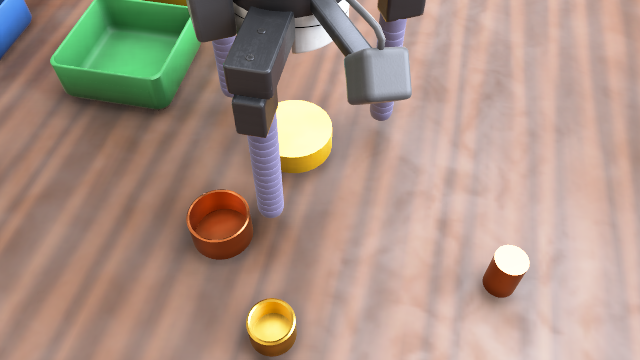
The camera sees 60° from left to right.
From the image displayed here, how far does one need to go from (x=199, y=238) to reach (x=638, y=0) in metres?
0.462

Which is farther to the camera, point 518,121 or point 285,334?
point 518,121

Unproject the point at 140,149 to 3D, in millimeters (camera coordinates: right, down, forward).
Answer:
(-133, -23, 412)

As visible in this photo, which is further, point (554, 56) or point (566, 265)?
point (554, 56)

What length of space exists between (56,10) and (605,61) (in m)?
0.491

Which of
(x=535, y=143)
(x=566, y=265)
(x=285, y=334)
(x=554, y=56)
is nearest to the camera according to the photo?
(x=285, y=334)

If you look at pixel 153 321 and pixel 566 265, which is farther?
pixel 566 265

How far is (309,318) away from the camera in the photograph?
1.093 feet

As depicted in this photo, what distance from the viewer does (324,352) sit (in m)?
0.321

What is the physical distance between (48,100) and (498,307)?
37.0cm

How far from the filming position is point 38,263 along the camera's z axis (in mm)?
356

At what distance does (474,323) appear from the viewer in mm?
331

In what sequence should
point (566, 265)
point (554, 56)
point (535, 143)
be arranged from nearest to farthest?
point (566, 265), point (535, 143), point (554, 56)

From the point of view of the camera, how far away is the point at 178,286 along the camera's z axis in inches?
13.61

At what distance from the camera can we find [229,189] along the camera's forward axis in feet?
1.281

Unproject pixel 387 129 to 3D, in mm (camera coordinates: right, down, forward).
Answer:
(52, -39, 424)

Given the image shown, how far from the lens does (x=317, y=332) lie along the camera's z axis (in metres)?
0.328

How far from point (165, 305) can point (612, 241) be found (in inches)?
11.42

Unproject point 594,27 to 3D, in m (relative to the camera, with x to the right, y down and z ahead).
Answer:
(0.246, -0.137, 0.497)

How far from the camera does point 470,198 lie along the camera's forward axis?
1.265 feet

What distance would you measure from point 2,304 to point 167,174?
0.131 metres

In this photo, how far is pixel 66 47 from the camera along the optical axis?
1.426 feet

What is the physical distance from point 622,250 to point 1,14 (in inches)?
19.93
